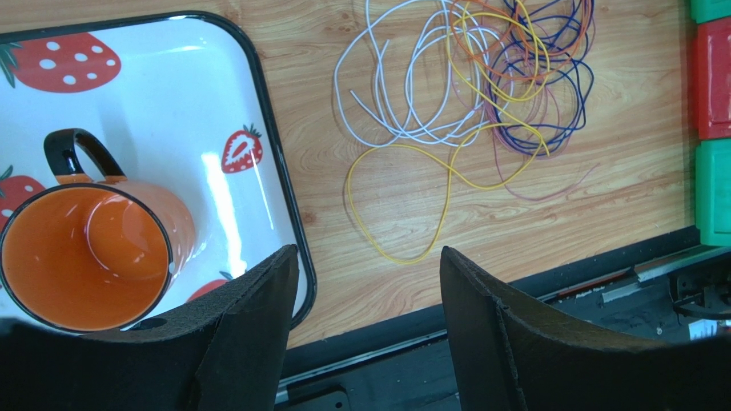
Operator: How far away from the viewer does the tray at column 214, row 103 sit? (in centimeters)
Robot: 29.6 centimeters, roughly.
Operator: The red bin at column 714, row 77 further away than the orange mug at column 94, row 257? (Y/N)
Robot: Y.
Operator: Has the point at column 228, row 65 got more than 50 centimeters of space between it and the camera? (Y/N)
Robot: N.
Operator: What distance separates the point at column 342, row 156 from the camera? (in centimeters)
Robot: Depth: 33.2 centimeters.
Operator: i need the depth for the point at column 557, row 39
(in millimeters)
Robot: 371 millimeters.
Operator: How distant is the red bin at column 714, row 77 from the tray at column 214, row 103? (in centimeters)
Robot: Just about 49.9 centimeters.
